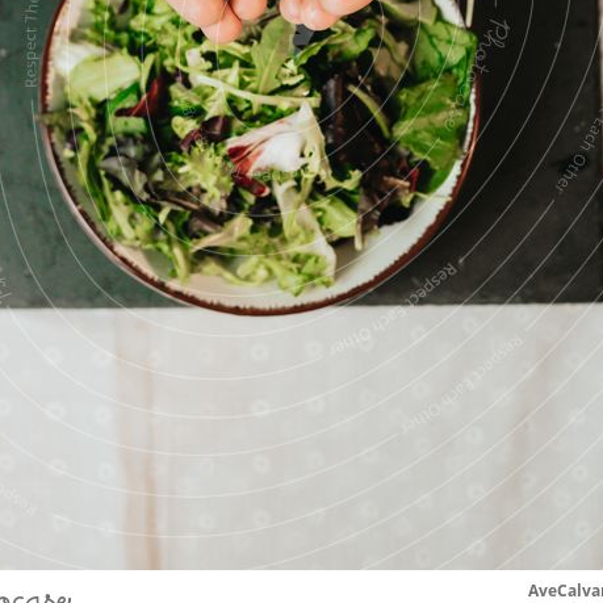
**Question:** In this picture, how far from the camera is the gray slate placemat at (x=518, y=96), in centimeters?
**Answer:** About 68.0 cm.

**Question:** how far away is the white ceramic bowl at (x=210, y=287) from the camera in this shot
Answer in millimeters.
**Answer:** About 629 mm.

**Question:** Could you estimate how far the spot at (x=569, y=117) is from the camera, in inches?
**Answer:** About 26.9 in.

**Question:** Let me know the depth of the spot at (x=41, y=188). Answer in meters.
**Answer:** About 0.680 m.

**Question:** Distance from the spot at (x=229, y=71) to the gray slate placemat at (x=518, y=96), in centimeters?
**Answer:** About 13.4 cm.

